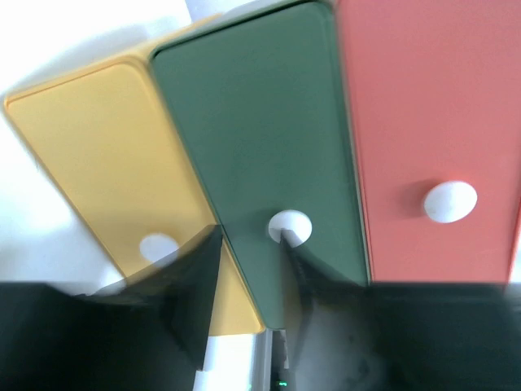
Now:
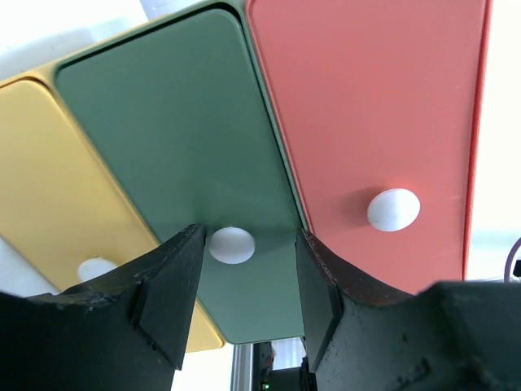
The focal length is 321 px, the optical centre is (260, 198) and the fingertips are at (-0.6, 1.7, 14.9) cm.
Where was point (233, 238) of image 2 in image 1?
[292, 219]
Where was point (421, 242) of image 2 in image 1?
[472, 236]
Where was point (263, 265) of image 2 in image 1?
[316, 248]
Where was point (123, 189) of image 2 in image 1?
[197, 170]
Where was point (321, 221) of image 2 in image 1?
[378, 209]
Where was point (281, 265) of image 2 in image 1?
[332, 250]
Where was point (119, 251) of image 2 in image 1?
[180, 227]
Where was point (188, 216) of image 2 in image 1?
[252, 198]
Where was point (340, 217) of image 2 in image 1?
[397, 206]
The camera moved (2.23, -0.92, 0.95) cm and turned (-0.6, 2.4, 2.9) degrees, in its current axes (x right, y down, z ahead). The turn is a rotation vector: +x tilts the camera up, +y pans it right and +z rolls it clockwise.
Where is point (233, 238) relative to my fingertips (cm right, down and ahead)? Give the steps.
In image 1: (292, 219)
Lens distortion: small
Corrected for the turn = (292, 219) rotated by (0.6, -2.4, -2.9) degrees = (279, 214)
Parallax in x = 279 - 233 = 46 px
Pixels from centre = 279 - 260 = 19 px
Depth = (focal length * move right - pixels from centre * move ahead) / parallax = (321 * 2.23 - 19 * 0.95) / 46 = (715.83 - 18.05) / 46 = 697.78 / 46 = 15.2 cm
Right of the camera = (x - centre x) * depth / focal length = (233 - 260) * 15.2 / 321 = -1.3 cm
Down from the camera = (y - centre y) * depth / focal length = (238 - 198) * 15.2 / 321 = 1.9 cm
From the fingertips = (right, down, depth) - fingertips = (-1.3, 1.9, 15.2) - (-0.6, 1.7, 14.9) = (-0.7, 0.2, 0.3) cm
Would the fingertips close on that exact spot? yes
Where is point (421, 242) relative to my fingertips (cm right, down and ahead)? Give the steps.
In image 1: (472, 236)
Lens distortion: small
Corrected for the turn = (472, 236) rotated by (0.6, -2.4, -2.9) degrees = (455, 222)
Parallax in x = 455 - 421 = 34 px
Pixels from centre = 455 - 260 = 195 px
Depth = (focal length * move right - pixels from centre * move ahead) / parallax = (321 * 2.23 - 195 * 0.95) / 34 = (715.83 - 185.25) / 34 = 530.58 / 34 = 15.6 cm
Right of the camera = (x - centre x) * depth / focal length = (421 - 260) * 15.6 / 321 = 7.8 cm
Down from the camera = (y - centre y) * depth / focal length = (242 - 198) * 15.6 / 321 = 2.1 cm
From the fingertips = (right, down, depth) - fingertips = (7.8, 2.1, 15.6) - (-0.6, 1.7, 14.9) = (8.4, 0.4, 0.7) cm
Would the fingertips close on that exact spot? no
